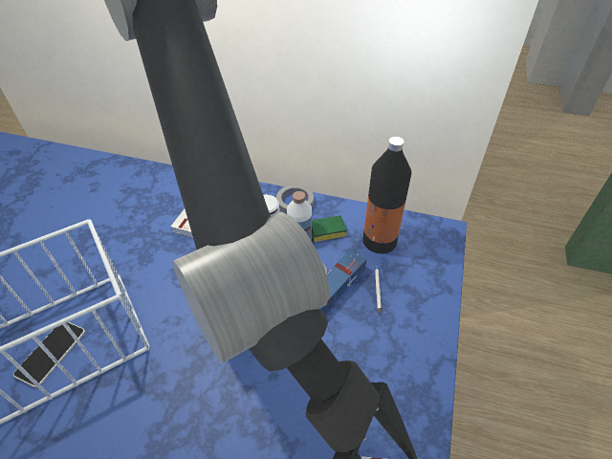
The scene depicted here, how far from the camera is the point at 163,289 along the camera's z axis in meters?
1.046

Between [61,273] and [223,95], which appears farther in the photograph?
[61,273]

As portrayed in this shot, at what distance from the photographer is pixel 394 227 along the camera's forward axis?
1.051 m

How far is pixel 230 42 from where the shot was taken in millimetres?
1184

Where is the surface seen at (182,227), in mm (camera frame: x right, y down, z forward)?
(-324, -6, 1156)

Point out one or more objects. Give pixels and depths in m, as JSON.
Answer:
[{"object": "phone", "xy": [42, 361], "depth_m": 0.913}, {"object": "sponge", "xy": [328, 229], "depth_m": 1.140}, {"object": "bottle", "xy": [386, 198], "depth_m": 0.979}]

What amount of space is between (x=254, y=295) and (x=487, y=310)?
1735mm

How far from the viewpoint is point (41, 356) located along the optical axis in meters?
0.922

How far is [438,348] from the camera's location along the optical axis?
0.934 metres

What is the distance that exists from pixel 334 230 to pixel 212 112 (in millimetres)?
746

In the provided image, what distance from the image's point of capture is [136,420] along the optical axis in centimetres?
83.8

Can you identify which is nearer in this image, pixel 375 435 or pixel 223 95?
pixel 223 95

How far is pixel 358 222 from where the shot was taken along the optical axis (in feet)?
3.910

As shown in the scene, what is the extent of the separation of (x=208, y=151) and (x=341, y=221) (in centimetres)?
78.2

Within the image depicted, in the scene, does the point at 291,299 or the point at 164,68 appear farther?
the point at 164,68

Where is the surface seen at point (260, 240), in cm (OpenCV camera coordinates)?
(-3.8, 0.9, 37.3)

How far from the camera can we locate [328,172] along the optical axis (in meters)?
1.405

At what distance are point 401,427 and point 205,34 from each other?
469 mm
